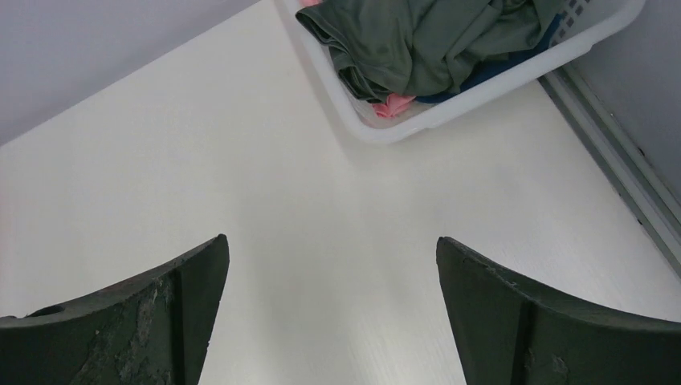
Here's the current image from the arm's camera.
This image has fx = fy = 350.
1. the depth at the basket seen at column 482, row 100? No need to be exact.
About 29 cm
